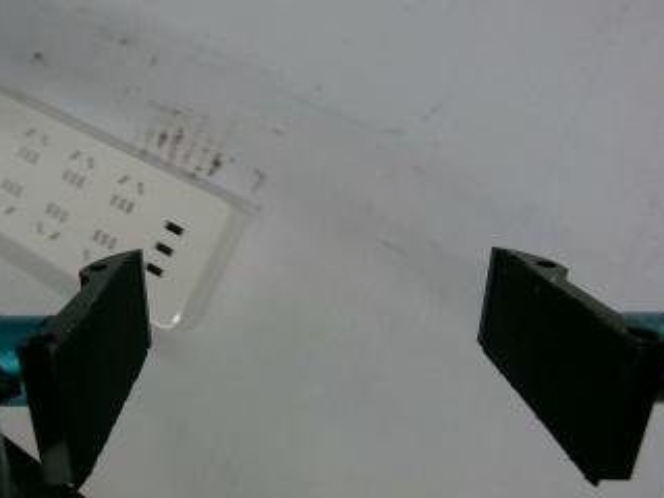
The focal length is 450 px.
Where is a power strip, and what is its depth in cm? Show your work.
Pixel: (81, 202)
Edge pixels: (59, 265), (122, 146)
Size in the image = sqrt((122 - 59)**2 + (265 - 146)**2) = 135 px
True size ~ 8.7 cm
Distance from the camera = focal length * true size / size in the image = 450 * 8.7 / 135 = 29.0 cm
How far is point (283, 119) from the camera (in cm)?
29.7
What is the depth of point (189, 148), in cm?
31.1
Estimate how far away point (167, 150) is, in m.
0.315
